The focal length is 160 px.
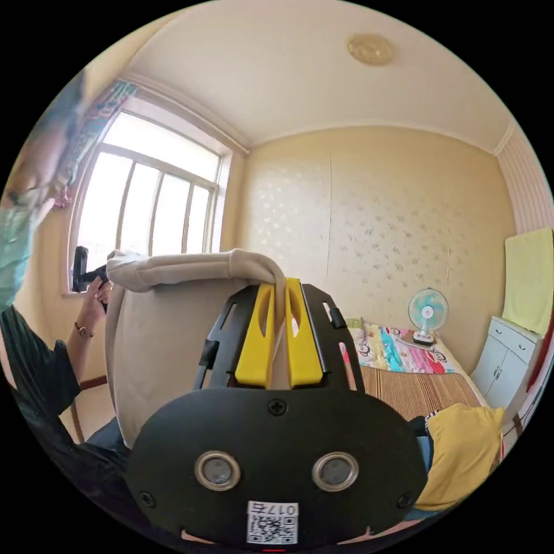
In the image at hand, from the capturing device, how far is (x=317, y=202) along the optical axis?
2103 millimetres

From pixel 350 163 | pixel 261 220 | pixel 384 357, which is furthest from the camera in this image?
pixel 261 220

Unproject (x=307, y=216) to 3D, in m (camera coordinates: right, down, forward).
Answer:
(0.456, -0.943, 2.196)

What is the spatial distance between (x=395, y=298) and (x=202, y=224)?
3.136 meters

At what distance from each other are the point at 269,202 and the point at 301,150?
1060 millimetres

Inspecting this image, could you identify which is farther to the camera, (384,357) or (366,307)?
(366,307)

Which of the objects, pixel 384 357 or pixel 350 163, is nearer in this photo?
pixel 384 357

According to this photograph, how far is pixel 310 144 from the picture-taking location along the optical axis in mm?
2033

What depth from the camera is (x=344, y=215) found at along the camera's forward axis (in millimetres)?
1953

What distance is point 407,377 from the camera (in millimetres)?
839

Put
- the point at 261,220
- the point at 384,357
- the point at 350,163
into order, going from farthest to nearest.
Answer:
the point at 261,220 > the point at 350,163 > the point at 384,357

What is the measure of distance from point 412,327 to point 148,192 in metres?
3.923

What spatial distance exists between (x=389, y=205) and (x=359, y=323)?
155.9cm

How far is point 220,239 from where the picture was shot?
2.564m

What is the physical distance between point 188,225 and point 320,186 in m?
2.108

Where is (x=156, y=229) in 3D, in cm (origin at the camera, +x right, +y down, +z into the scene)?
(-165.9, -71.8, 179.7)

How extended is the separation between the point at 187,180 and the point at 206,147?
2.690 feet

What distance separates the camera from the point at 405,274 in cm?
163.0

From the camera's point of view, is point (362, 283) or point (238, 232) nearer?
point (362, 283)

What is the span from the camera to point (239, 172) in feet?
8.534

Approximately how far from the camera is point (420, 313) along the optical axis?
1.321m

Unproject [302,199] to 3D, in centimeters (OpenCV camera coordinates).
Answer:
(39.3, -122.1, 220.7)

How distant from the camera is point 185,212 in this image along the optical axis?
216.2 centimetres
